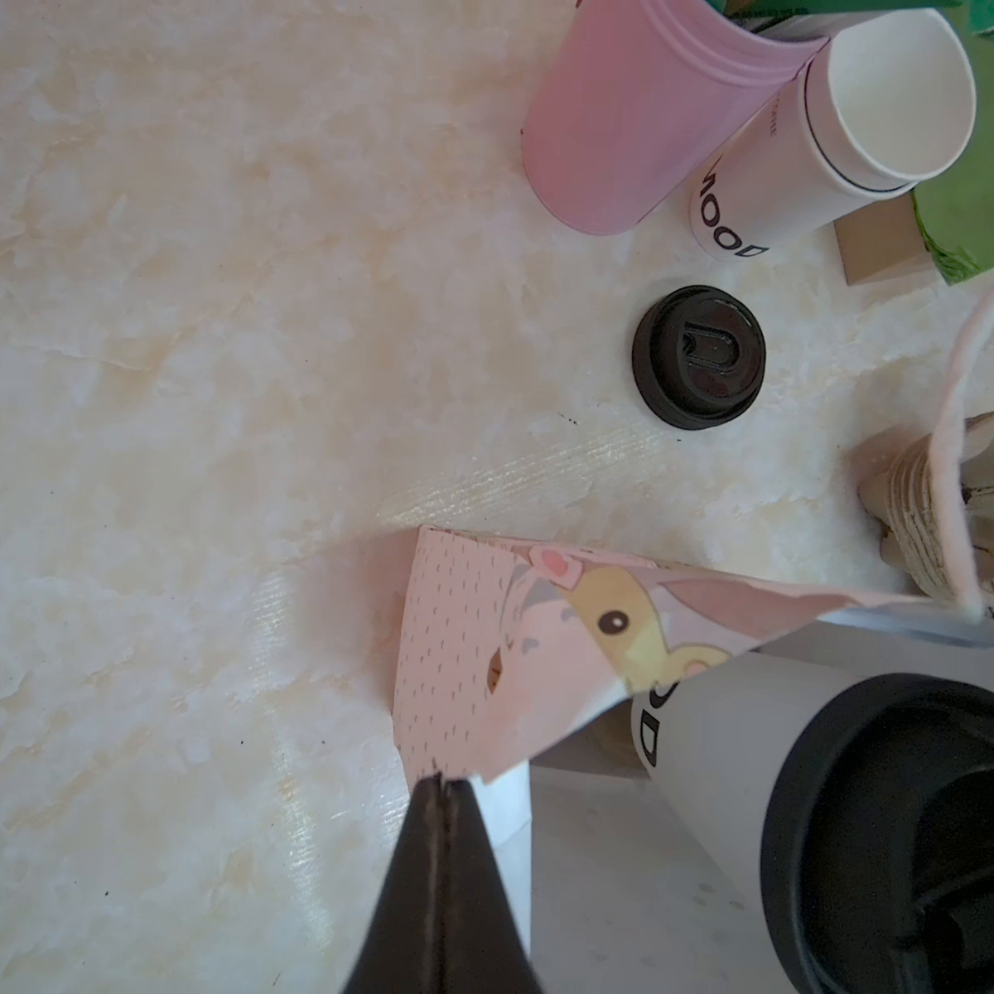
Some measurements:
Picture-wise, is the black lid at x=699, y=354 up or down from the white cup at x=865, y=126? Answer: down
In terms of the image's left and right, which way does the black lid go to reach the white cup? Answer: right
